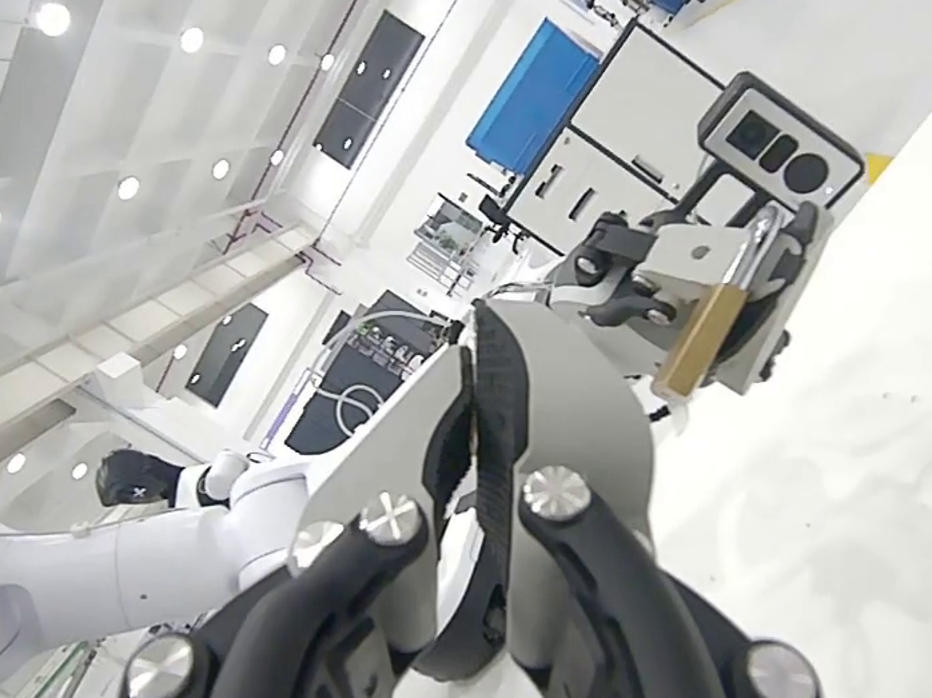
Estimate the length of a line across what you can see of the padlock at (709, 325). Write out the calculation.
True size ≈ 6.3 cm
Edges: (669, 400), (775, 205)
Size in pixels = √((775 - 669)² + (400 - 205)²) = 222 px
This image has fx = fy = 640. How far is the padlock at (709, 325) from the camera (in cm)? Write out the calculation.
Depth = focal length · true size / size in pixels = 640 · 6.3 / 222 = 18.2 cm
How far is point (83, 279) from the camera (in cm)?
515.6
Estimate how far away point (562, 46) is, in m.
2.091
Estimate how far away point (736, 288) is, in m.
0.168
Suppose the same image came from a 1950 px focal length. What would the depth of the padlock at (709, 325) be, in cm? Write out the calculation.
Depth = focal length · true size / size in pixels = 1950 · 6.3 / 222 = 55.3 cm
